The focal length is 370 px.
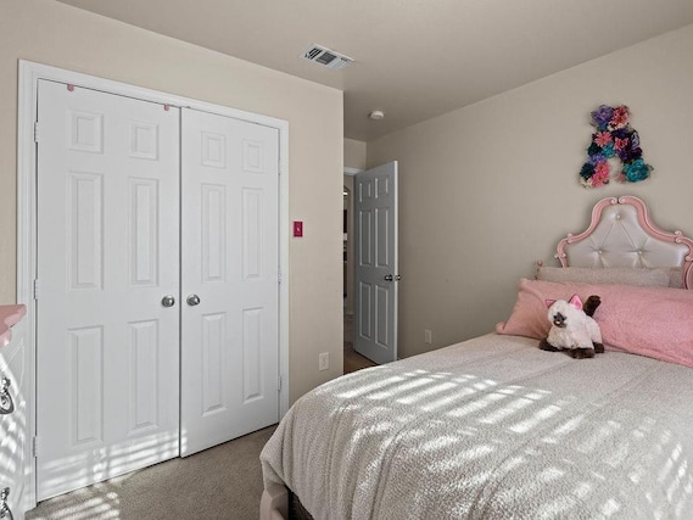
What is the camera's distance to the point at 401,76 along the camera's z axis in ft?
8.53

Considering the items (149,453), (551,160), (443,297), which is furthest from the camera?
(443,297)

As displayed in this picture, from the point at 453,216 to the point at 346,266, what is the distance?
4.02m

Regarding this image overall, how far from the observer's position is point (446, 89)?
111 inches

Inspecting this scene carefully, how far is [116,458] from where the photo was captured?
2042mm

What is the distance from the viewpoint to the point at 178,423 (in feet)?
7.26

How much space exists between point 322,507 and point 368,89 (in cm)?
269

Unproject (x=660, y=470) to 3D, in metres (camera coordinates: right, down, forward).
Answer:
(0.76, 0.51, 0.86)

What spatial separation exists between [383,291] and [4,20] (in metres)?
3.07

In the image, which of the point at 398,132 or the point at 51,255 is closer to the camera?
the point at 51,255

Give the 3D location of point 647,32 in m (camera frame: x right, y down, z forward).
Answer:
(1.71, -1.30, 2.04)

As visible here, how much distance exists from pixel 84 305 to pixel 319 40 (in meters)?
1.95

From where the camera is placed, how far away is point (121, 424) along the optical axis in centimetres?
206

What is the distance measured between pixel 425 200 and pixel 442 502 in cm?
301

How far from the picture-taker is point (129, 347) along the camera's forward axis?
2071 millimetres

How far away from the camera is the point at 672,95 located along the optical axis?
204 centimetres

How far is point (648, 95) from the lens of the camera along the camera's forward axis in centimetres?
213

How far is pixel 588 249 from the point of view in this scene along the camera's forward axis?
234cm

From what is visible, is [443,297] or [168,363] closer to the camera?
[168,363]

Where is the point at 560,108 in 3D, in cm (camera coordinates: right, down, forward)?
(150, -105, 252)

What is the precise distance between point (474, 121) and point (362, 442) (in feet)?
9.31

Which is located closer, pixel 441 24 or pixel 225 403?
pixel 441 24

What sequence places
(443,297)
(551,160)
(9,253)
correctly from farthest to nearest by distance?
1. (443,297)
2. (551,160)
3. (9,253)
